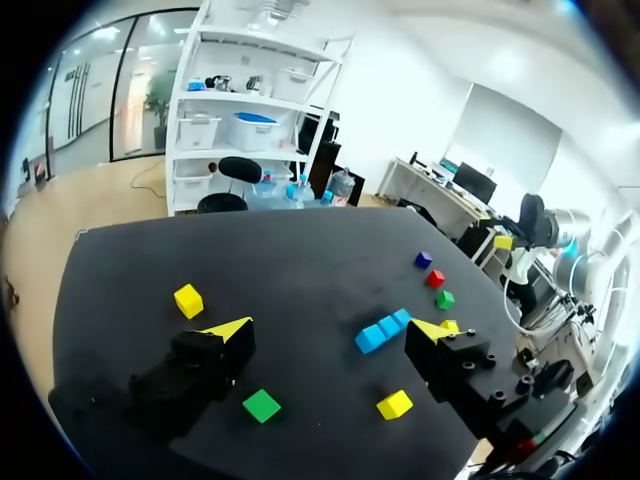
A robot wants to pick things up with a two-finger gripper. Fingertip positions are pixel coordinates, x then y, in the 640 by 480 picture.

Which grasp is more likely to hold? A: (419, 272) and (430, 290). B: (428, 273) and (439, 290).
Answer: B

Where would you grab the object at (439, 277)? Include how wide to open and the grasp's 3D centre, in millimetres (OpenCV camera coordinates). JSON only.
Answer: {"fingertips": [[428, 271], [438, 292]], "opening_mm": 73, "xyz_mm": [264, 95, 486]}

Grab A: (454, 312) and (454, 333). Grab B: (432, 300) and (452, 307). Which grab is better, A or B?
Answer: B

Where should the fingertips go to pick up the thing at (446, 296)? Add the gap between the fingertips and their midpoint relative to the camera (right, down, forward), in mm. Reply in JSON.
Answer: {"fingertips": [[430, 300], [453, 306]], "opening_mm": 78, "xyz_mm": [263, 139, 427]}

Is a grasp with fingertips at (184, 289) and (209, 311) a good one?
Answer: Yes

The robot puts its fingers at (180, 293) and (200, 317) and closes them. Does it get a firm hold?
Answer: Yes

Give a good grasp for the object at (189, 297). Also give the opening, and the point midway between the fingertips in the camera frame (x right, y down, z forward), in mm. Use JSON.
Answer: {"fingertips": [[172, 295], [208, 315]], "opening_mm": 67, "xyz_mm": [-196, 86, 238]}

